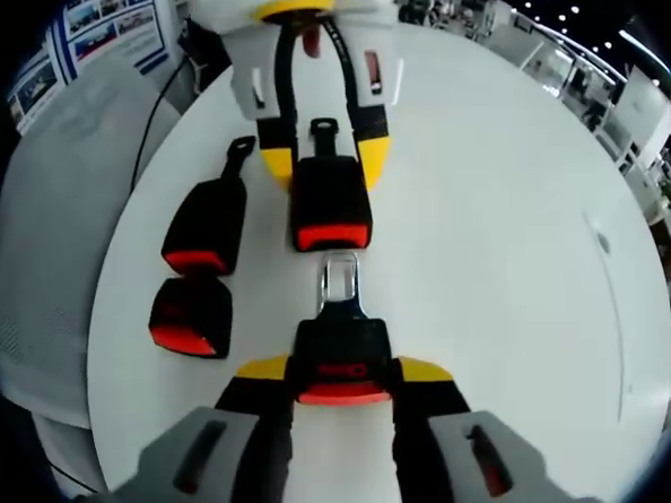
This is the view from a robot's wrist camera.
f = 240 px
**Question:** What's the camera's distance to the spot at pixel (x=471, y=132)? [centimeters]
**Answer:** 24.2 cm.

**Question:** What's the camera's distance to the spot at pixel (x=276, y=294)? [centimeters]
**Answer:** 14.6 cm.

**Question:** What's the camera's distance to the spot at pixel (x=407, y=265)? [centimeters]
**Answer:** 15.6 cm.

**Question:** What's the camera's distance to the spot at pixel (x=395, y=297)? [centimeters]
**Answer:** 14.5 cm.

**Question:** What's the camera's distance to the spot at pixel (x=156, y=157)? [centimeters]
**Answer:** 22.4 cm.

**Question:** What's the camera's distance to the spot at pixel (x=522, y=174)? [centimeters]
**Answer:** 21.0 cm.

